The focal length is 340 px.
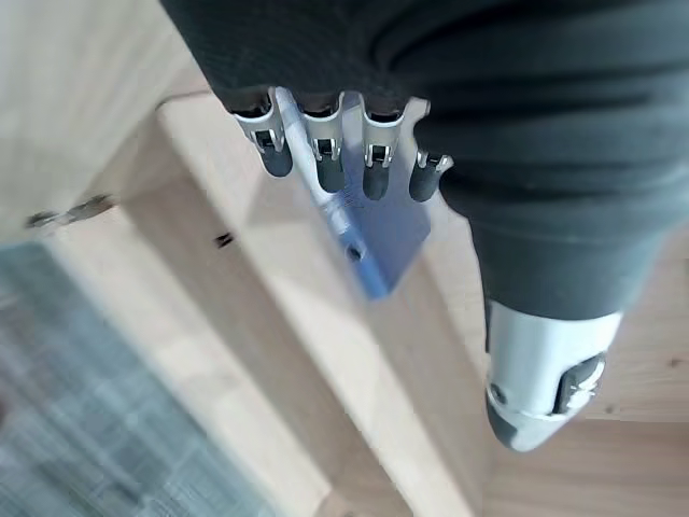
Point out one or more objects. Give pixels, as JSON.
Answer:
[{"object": "folder", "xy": [378, 239]}]

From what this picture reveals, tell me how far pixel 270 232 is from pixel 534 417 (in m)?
0.33

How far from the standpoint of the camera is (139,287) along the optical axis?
0.61m

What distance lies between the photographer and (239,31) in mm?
64

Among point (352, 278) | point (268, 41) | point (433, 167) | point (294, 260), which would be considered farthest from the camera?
point (352, 278)

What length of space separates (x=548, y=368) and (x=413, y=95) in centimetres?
5.7

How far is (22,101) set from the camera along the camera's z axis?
23.1 centimetres

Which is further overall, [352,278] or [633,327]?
[633,327]

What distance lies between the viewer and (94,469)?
1.819ft

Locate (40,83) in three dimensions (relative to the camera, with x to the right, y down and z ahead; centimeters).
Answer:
(-20.8, -13.0, 22.1)

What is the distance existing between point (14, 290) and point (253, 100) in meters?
0.65

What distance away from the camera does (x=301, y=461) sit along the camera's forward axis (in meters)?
0.79

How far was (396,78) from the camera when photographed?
0.194ft

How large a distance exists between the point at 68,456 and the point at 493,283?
2.393ft

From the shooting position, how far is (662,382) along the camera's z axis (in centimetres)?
56.9

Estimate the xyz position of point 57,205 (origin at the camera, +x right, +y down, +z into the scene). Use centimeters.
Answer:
(-37.7, -9.4, 43.0)

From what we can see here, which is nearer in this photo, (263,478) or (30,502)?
(30,502)

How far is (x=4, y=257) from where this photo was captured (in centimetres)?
52.5
